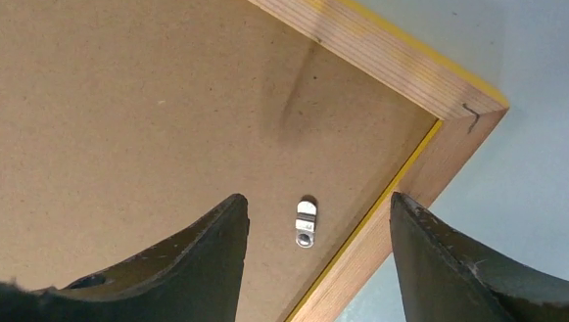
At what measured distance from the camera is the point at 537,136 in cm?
14.4

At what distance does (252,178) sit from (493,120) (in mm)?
97

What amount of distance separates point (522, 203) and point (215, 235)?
0.392ft

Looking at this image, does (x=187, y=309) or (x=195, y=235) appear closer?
(x=187, y=309)

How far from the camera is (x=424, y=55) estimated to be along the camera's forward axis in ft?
0.44

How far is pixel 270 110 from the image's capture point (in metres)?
0.17

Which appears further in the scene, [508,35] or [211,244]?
[508,35]

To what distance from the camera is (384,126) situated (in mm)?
158

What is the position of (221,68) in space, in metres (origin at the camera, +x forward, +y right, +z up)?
(0.163, -0.024, 0.036)

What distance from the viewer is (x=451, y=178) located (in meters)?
0.16

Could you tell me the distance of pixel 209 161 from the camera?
0.18m

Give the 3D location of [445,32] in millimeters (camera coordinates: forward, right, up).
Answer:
(140, 55, 44)

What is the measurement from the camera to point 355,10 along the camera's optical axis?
138mm

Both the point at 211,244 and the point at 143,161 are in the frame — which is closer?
the point at 211,244

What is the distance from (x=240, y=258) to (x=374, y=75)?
78 mm

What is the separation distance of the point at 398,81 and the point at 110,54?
0.368ft

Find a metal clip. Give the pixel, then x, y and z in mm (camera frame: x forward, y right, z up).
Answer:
(306, 221), at (183, 10, -26)

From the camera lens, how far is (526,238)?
16.1 cm
